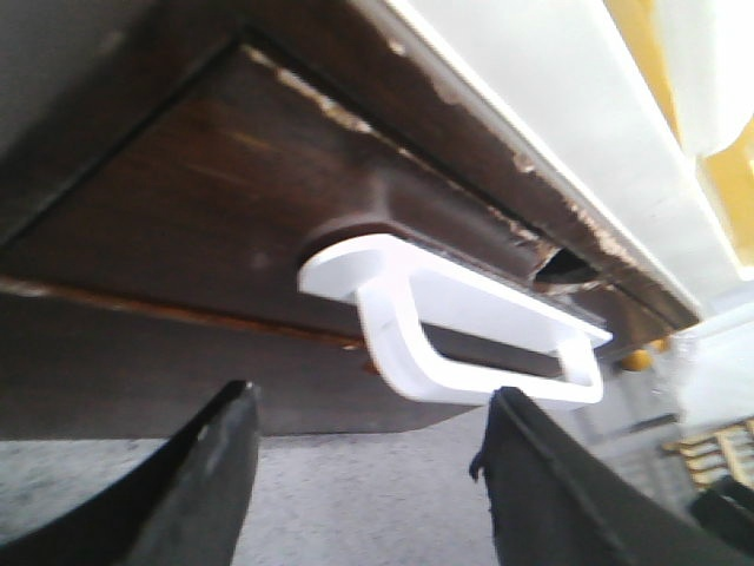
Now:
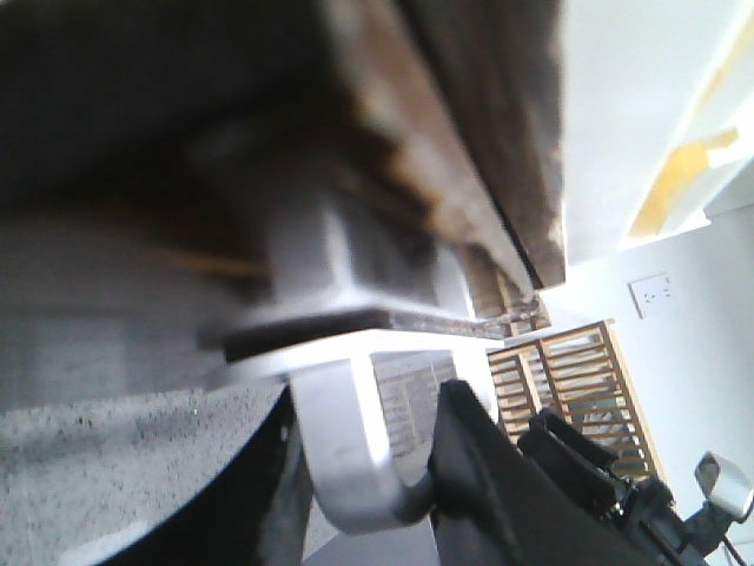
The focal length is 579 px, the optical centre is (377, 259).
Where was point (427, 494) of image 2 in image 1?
on the gripper
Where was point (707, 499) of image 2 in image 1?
out of view
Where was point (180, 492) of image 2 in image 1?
[354, 526]
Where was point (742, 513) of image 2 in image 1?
out of view
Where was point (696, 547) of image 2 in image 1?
out of view
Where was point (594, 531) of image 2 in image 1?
on the gripper
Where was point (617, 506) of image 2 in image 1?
out of view
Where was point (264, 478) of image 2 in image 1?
on the gripper
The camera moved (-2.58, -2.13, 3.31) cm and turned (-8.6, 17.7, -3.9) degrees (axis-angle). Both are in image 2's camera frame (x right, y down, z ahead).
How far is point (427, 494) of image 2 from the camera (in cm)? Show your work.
In image 1: it moves with the camera, so can't triangulate
Depth by eye ≈ 9.8 cm
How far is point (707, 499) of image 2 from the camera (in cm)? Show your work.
In image 1: out of view, so can't triangulate
Depth by eye ≈ 42.6 cm
